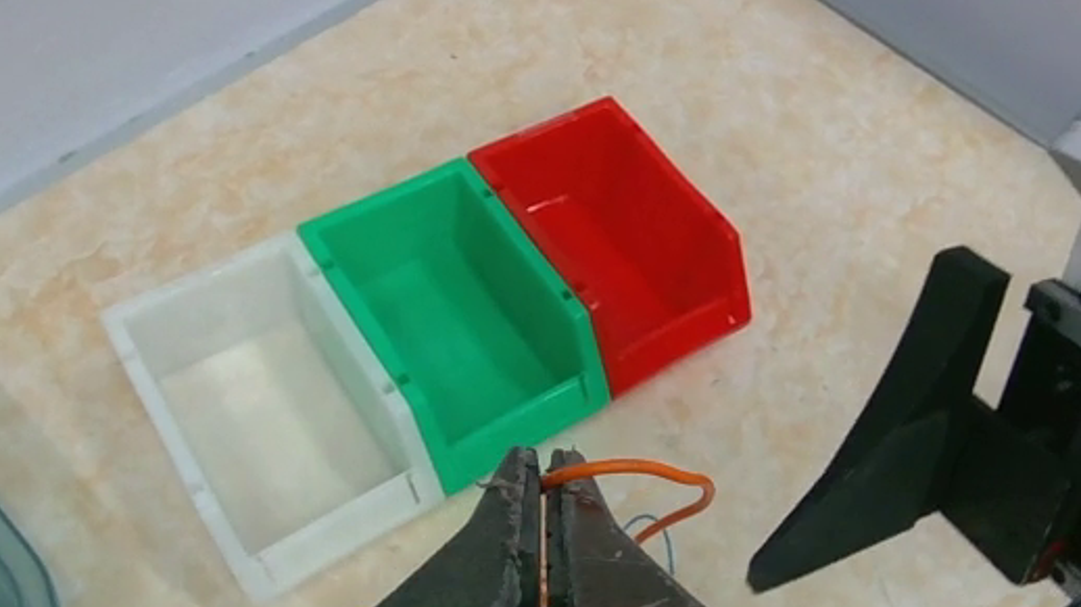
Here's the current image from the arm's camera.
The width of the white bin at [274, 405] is 12 cm.
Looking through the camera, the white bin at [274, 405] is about 57 cm away.
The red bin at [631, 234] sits 65 cm from the camera.
